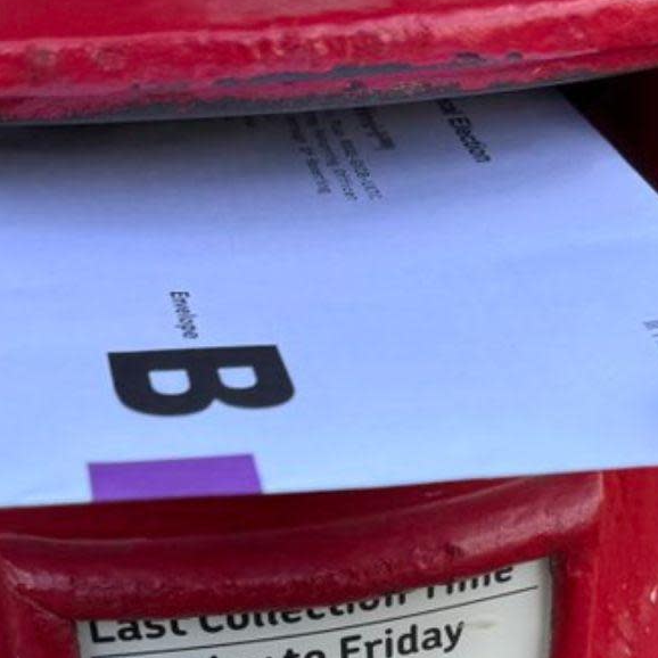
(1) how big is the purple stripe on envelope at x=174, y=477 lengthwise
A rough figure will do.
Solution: 3 centimetres
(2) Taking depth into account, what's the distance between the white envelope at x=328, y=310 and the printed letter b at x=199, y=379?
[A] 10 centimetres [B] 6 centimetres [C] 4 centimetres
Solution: [C] 4 centimetres
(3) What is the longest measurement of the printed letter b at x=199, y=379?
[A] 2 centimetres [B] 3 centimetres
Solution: [B] 3 centimetres
